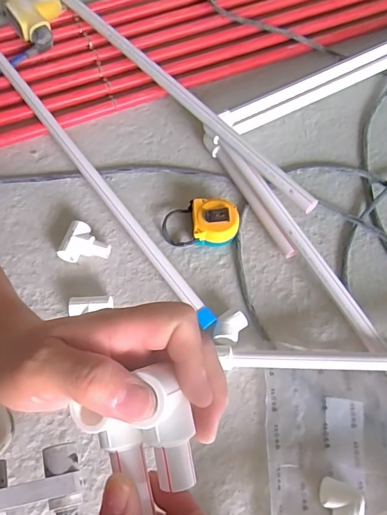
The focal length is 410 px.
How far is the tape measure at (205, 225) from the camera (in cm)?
57.7
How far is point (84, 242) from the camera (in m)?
0.56
